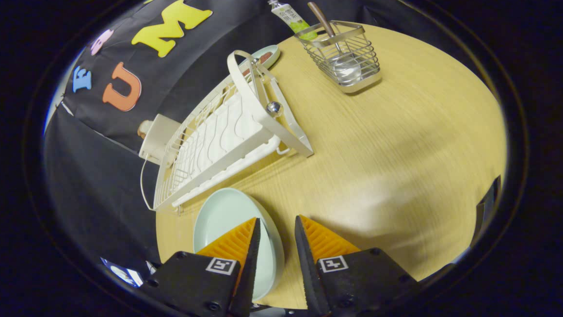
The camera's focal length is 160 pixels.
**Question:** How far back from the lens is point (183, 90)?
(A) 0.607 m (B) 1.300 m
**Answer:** A

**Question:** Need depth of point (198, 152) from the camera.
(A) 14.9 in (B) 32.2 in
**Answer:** A

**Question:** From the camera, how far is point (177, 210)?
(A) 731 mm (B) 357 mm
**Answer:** B

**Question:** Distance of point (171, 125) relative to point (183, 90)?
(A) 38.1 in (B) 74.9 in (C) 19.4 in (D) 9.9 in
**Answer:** D

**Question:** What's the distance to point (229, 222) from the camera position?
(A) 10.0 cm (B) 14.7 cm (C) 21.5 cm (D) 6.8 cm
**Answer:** C

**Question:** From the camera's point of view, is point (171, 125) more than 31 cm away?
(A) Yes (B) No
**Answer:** A

